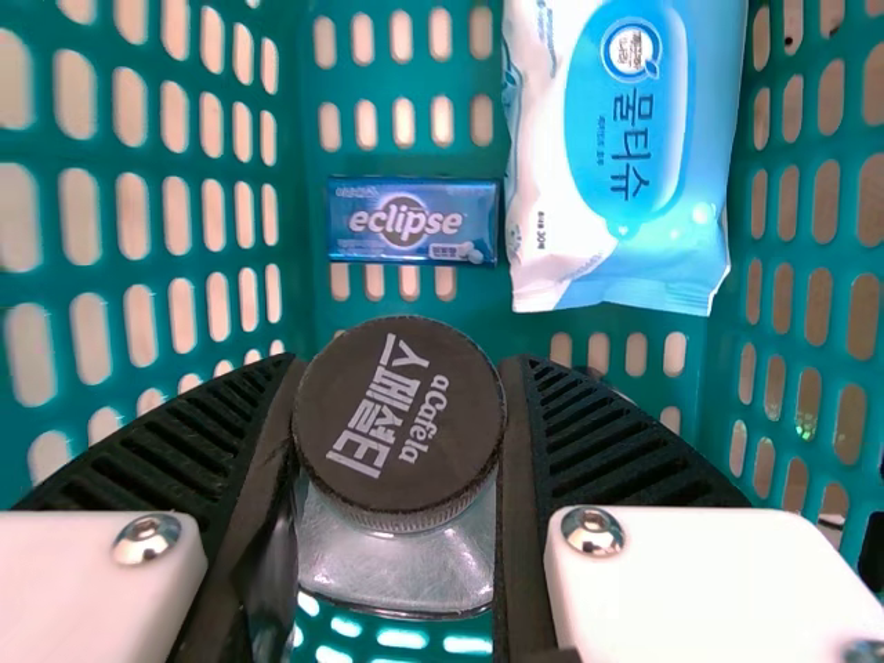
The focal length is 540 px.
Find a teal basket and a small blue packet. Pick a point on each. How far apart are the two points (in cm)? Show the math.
Teal basket: at (176, 131), depth ≈ 17.7 cm
Small blue packet: at (384, 220), depth ≈ 23.7 cm
Offset in the image plane ≈ 6.5 cm
Depth offset = 23.7 - 17.7 = 6.0 cm
Distance = sqrt(offset in the image plane^2 + depth offset^2) = sqrt(6.5^2 + 6.0^2) = 8.8 cm
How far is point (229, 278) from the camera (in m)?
0.207
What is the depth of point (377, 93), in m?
0.248
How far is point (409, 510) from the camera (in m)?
0.089
